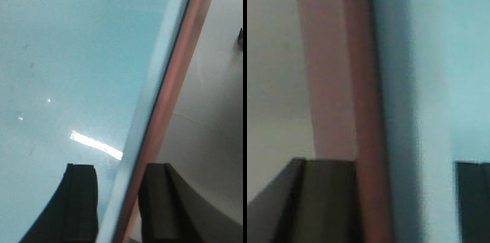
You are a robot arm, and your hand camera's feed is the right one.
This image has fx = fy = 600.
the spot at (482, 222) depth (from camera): 9 centimetres
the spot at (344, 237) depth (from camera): 8 centimetres
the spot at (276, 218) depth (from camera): 9 centimetres
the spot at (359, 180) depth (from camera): 9 centimetres
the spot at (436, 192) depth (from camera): 7 centimetres
